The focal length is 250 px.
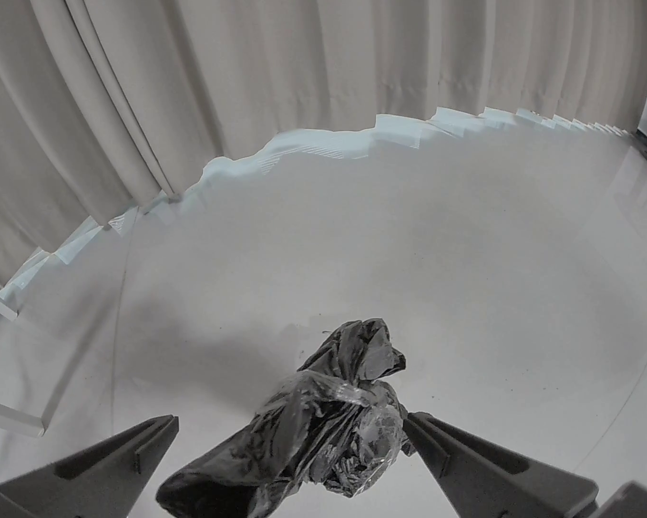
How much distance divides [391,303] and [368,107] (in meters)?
0.442

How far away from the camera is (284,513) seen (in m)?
0.141

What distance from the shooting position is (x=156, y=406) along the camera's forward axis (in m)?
0.203

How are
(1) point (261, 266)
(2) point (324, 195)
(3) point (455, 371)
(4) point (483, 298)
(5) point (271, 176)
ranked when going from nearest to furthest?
(3) point (455, 371)
(4) point (483, 298)
(1) point (261, 266)
(2) point (324, 195)
(5) point (271, 176)

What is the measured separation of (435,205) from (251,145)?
0.382 metres

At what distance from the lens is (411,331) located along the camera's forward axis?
0.833ft

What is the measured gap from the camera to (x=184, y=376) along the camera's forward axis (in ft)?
0.749

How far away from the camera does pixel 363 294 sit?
29.0 cm

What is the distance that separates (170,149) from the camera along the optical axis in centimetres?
38.8

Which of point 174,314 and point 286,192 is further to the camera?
point 286,192

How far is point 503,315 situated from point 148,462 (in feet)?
1.123

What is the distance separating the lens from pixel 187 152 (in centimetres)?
41.8

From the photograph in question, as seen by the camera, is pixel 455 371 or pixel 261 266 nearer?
pixel 455 371

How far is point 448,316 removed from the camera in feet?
0.863

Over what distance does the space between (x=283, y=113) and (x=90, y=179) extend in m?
0.452

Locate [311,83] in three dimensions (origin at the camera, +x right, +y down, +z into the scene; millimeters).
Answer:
(-15, -382, 485)

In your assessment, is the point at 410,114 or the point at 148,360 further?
the point at 410,114

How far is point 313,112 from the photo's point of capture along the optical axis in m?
0.534

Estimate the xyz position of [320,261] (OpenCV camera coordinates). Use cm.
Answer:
(-0.4, 0.3, 32.9)

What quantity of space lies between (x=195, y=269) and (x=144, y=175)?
25.2 centimetres

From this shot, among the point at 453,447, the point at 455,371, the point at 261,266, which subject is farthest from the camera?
the point at 261,266

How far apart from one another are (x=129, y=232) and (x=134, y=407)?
0.380 m

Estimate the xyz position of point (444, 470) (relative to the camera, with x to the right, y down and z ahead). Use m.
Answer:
(0.044, 0.068, 0.061)
